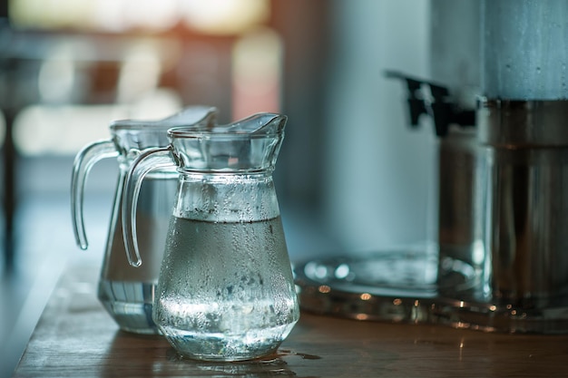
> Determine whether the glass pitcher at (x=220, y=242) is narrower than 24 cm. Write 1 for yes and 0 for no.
1
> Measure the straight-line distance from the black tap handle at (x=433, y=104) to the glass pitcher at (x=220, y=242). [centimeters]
38 cm
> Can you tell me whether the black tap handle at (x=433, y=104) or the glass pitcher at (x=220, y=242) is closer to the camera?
the glass pitcher
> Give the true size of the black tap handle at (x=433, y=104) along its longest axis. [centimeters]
11 cm
